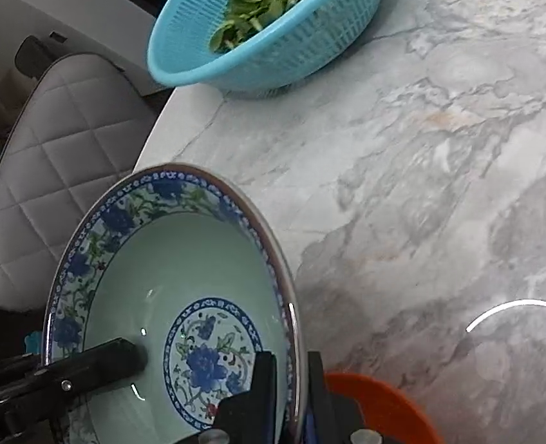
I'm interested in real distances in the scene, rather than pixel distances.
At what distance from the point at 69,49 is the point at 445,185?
6.713 feet

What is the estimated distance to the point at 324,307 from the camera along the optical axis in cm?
25.0

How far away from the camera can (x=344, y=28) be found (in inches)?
10.52

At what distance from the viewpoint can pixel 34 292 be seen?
579 mm

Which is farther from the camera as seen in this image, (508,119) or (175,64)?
(175,64)

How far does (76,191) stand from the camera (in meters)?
0.635

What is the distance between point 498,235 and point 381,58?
0.553 ft

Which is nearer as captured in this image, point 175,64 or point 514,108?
point 514,108

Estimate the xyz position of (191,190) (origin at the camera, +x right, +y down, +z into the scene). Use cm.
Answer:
(-3.1, -1.2, 14.9)

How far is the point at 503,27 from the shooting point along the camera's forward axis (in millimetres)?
227

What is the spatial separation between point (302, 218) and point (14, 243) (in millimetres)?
546

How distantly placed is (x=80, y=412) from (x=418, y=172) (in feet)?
0.777

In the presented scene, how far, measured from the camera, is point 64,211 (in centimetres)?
62.5

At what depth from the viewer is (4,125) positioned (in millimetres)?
2666

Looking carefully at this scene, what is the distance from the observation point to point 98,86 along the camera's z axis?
617mm

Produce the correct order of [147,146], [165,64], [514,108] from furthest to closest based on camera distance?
[147,146]
[165,64]
[514,108]

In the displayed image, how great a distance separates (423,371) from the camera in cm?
19.7

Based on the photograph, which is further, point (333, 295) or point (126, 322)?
point (333, 295)

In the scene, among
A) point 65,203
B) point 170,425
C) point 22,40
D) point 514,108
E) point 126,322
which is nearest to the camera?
point 170,425

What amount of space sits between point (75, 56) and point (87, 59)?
2.3cm

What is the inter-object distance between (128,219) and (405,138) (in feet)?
0.599

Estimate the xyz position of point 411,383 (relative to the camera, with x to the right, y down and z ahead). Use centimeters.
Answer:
(7.8, 8.9, 19.9)

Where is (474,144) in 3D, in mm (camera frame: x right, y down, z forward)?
(124, -51, 220)
